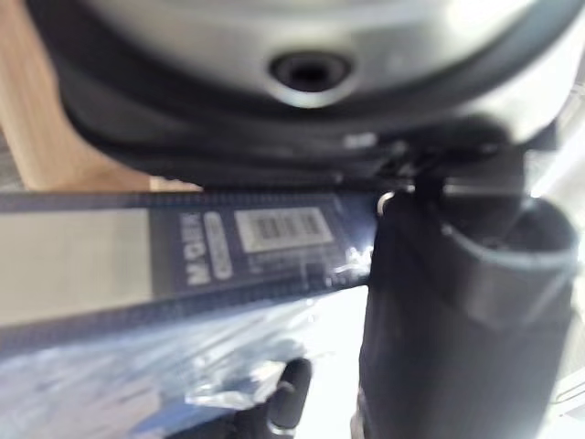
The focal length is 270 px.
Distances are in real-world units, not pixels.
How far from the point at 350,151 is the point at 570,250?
0.04 metres

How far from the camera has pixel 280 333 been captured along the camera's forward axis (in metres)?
0.10

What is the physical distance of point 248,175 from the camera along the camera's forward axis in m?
0.07

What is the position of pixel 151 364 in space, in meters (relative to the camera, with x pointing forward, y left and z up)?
(0.090, 0.050, -0.041)

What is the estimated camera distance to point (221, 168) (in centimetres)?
6.3

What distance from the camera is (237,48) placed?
0.04m

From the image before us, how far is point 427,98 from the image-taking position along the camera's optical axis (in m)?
0.05

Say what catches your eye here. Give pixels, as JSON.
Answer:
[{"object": "folder", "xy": [137, 247]}]

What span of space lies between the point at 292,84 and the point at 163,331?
0.07 metres

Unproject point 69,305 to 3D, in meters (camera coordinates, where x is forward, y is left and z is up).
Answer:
(0.073, 0.063, -0.018)

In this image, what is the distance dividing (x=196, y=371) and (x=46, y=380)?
44 mm

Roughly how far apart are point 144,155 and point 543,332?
8.5cm

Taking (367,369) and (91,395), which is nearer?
(367,369)

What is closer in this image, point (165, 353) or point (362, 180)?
point (362, 180)

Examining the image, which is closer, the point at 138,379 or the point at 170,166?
the point at 170,166

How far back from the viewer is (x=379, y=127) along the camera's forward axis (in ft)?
0.16

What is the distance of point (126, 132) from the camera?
53 mm

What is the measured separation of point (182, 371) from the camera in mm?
101
